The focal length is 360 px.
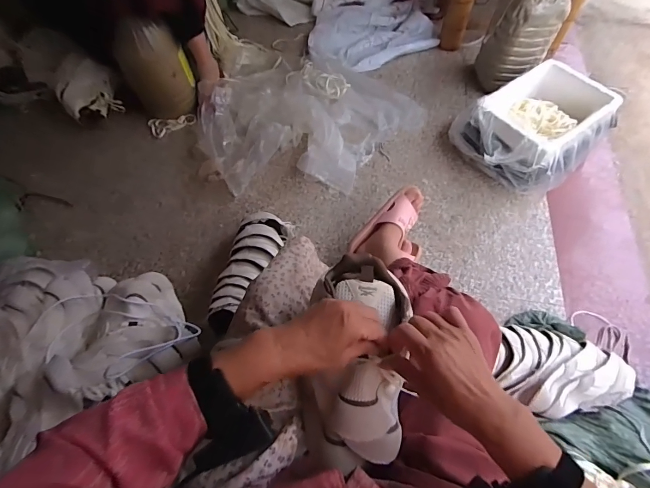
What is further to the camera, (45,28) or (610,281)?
(45,28)

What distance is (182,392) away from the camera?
1.017ft

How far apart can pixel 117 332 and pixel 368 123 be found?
94.1 centimetres

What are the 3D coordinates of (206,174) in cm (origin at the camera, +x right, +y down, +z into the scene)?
(-36.1, -21.2, 109.7)

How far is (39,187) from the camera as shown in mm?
1074

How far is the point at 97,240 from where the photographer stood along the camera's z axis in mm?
1000

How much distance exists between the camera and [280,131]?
1.11 meters

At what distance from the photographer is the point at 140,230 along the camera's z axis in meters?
1.03

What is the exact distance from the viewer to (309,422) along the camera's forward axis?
460 millimetres

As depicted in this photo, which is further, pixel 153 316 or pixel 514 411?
pixel 153 316

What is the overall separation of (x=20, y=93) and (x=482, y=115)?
146.4cm

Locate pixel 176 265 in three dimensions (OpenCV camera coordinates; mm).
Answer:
(-404, 58, 978)

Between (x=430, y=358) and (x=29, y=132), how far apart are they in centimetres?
133.5

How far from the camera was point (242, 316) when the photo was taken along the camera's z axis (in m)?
0.51

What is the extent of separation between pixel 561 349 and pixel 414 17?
132.5 cm

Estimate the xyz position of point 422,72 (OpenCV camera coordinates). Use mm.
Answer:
(366, -646, 1357)

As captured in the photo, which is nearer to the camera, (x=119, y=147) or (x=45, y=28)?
(x=45, y=28)

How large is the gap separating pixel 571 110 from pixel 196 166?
1155 mm

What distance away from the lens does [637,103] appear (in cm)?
126.9

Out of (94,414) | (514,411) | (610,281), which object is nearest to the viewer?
(94,414)

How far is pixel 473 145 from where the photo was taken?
1.09 metres

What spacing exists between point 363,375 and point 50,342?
58.5 cm

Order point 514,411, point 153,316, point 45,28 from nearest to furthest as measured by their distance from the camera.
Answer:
point 514,411 → point 153,316 → point 45,28
